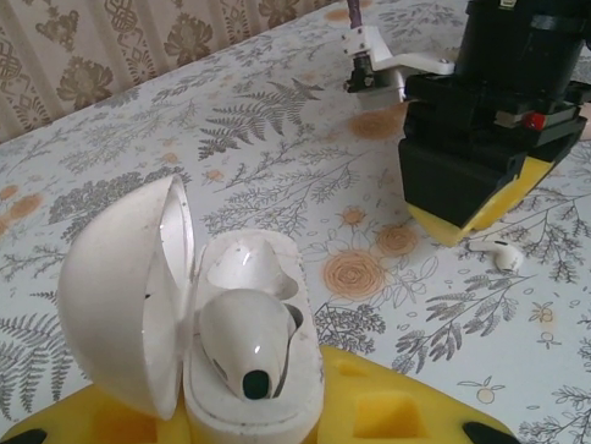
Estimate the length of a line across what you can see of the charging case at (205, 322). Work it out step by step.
Real size ≈ 4.3 cm
Edge pixels: (91, 222), (318, 421)
Apparent size = sqrt((318 - 91)^2 + (421 - 222)^2) = 302 px
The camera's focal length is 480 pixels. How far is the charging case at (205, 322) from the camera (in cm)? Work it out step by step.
Depth = focal length * real size / apparent size = 480 * 4.3 / 302 = 6.8 cm
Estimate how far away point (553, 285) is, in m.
0.28
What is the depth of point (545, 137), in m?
0.23
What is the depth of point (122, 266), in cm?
6.5
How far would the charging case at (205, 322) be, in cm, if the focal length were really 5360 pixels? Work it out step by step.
Depth = focal length * real size / apparent size = 5360 * 4.3 / 302 = 76.3 cm
